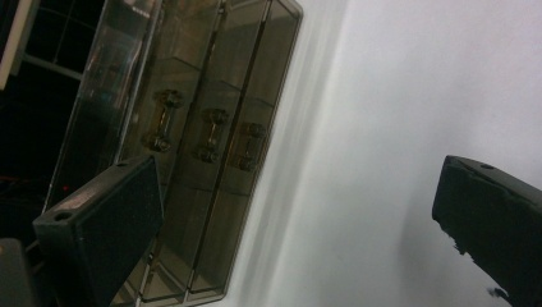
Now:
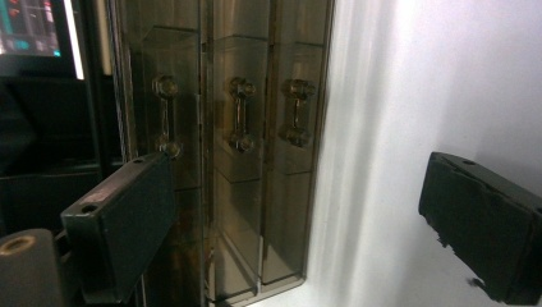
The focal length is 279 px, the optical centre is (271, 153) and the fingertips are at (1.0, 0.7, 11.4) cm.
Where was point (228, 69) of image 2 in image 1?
[211, 101]
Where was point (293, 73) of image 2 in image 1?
[251, 119]
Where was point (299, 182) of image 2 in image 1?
[238, 203]
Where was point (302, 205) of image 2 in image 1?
[237, 223]
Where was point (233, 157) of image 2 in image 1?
[199, 168]
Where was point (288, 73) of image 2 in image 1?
[248, 118]
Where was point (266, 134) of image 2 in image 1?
[224, 157]
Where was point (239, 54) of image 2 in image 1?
[221, 93]
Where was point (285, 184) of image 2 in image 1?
[228, 203]
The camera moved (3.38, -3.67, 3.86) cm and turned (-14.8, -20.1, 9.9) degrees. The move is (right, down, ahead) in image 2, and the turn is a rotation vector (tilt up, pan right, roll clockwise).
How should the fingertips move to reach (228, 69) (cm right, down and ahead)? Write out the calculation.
In image 1: (211, 101)
Lens distortion: small
Without the rotation = (211, 101) rotated by (14.8, 20.1, -9.9) degrees = (294, 26)
Shift in x = 294 - 228 = 66 px
Pixels from centre = 294 - 271 = 23 px
Depth = (focal length * move right - pixels from centre * move ahead) / shift = (279 * 3.38 - 23 * 3.86) / 66 = (943.02 - 88.78) / 66 = 854.24 / 66 = 12.9 cm
Right of the camera = (x - centre x) * depth / focal length = (228 - 271) * 12.9 / 279 = -2.0 cm
Down from the camera = (y - centre y) * depth / focal length = (69 - 153) * 12.9 / 279 = -3.9 cm
From the fingertips = (right, down, depth) - fingertips = (-2.0, -3.9, 12.9) - (1.0, 0.7, 11.4) = (-3.0, -4.6, 1.5) cm
Between the fingers? no
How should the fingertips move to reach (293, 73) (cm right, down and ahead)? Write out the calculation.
In image 1: (251, 119)
Lens distortion: small
Without the rotation = (251, 119) rotated by (14.8, 20.1, -9.9) degrees = (340, 34)
Shift in x = 340 - 293 = 47 px
Pixels from centre = 340 - 271 = 69 px
Depth = (focal length * move right - pixels from centre * move ahead) / shift = (279 * 3.38 - 69 * 3.86) / 47 = (943.02 - 266.34) / 47 = 676.68 / 47 = 14.4 cm
Right of the camera = (x - centre x) * depth / focal length = (293 - 271) * 14.4 / 279 = 1.1 cm
Down from the camera = (y - centre y) * depth / focal length = (73 - 153) * 14.4 / 279 = -4.1 cm
From the fingertips = (right, down, depth) - fingertips = (1.1, -4.1, 14.4) - (1.0, 0.7, 11.4) = (0.1, -4.8, 3.0) cm
Between the fingers? no
